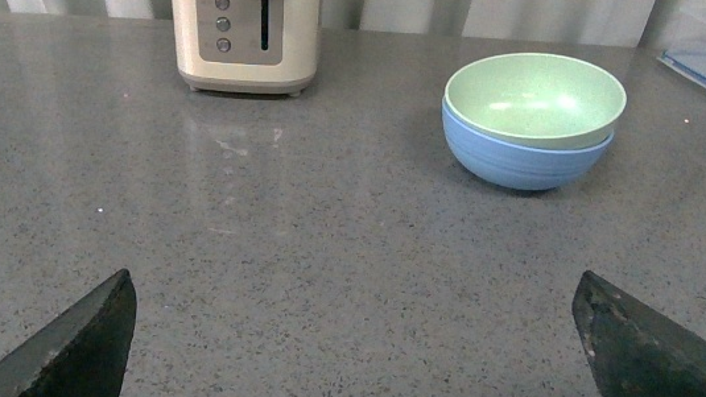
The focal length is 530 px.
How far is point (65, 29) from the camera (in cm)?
75.3
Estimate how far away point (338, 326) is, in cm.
30.2
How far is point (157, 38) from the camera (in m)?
0.73
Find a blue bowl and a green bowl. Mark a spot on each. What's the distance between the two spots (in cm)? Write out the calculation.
Blue bowl: at (513, 165), depth ≈ 38.8 cm
Green bowl: at (536, 99), depth ≈ 47.3 cm
Gap across the image ≈ 8.3 cm
Depth gap = 47.3 - 38.8 = 8.5 cm
Total distance = sqrt(gap across the image^2 + depth gap^2) = sqrt(8.3^2 + 8.5^2) = 11.9 cm
